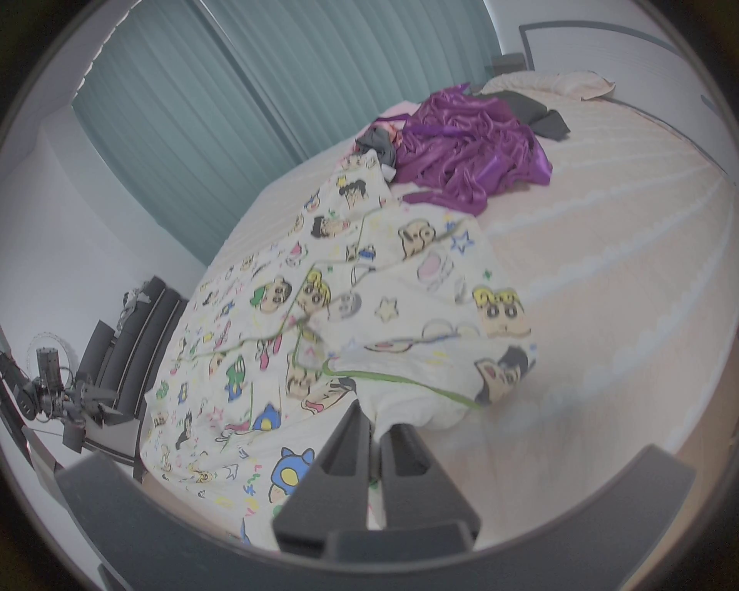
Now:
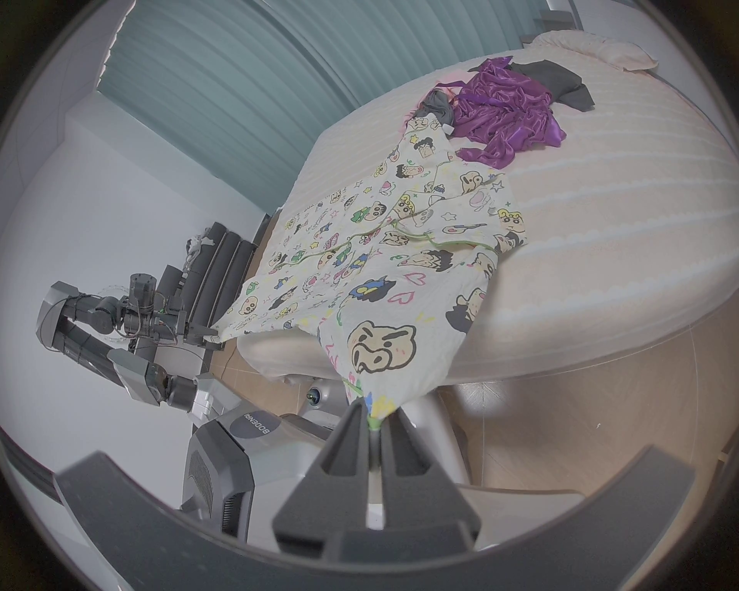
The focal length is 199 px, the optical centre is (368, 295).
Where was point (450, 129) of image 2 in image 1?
[392, 173]
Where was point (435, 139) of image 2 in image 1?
[370, 182]
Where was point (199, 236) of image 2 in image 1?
[136, 290]
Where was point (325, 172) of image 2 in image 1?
[250, 232]
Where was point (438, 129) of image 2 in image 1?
[375, 169]
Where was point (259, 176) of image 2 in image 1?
[204, 230]
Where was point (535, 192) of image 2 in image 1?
[538, 264]
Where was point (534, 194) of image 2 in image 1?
[537, 269]
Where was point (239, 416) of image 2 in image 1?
out of view
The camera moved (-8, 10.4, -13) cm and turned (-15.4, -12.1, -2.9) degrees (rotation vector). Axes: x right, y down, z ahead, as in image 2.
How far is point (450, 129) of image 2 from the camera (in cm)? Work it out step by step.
Same point in image 1: (392, 173)
Lens distortion: too large to triangulate
Depth ≈ 34.7 cm
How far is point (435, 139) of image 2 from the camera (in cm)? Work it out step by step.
Same point in image 1: (370, 182)
Lens distortion: too large to triangulate
Depth ≈ 34.3 cm
